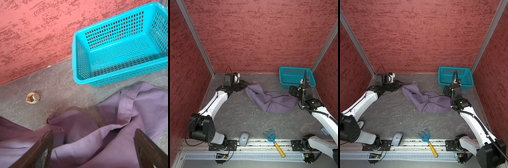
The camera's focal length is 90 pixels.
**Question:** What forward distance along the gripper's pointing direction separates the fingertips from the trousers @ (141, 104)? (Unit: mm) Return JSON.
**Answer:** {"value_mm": 171}

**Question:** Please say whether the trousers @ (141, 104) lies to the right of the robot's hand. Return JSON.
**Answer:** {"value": true}

